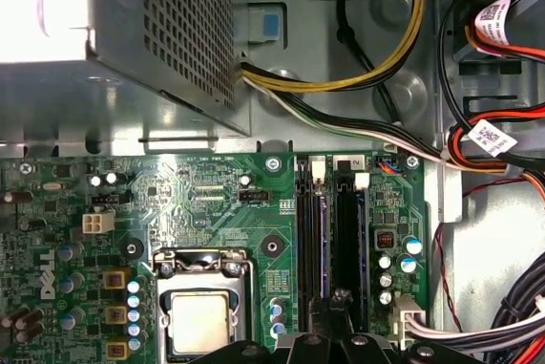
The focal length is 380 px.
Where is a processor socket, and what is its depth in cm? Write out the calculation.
Location: (204, 285)
Edge pixels: (157, 311), (249, 307)
Apparent size = √((249 − 157)² + (311 − 307)²) = 92 px
True size ≈ 4.7 cm
Depth = focal length × true size ÷ apparent size = 380 × 4.7 ÷ 92 = 19.4 cm
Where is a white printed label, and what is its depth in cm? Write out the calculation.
Location: (494, 141)
Edge pixels: (474, 127), (507, 150)
Apparent size = √((507 − 474)² + (150 − 127)²) = 40 px
True size ≈ 1.3 cm
Depth = focal length × true size ÷ apparent size = 380 × 1.3 ÷ 40 = 12.3 cm
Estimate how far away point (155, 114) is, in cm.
11.7
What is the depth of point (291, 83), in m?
0.18
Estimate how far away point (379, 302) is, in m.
0.19
